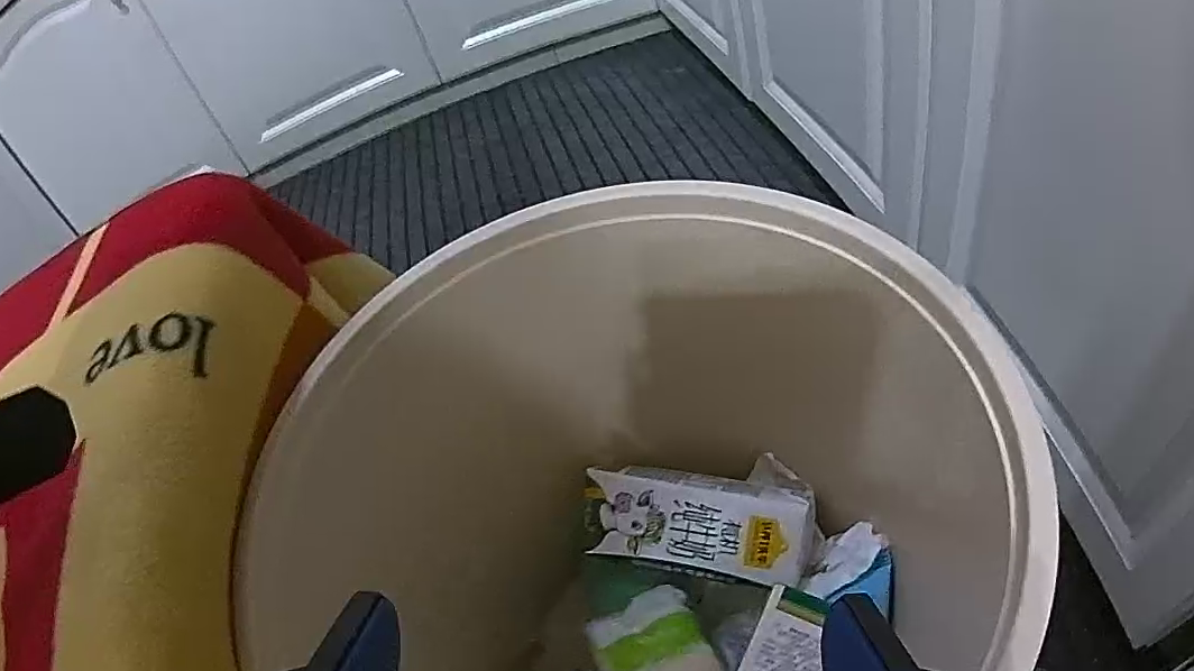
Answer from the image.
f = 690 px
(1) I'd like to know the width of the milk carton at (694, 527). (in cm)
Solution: Just about 4.8 cm.
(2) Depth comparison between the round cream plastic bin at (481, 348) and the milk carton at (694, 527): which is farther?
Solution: Farther: the milk carton
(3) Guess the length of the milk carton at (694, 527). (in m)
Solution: close to 0.118 m
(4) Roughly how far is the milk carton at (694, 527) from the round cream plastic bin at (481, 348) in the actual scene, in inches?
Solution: 5.5 in
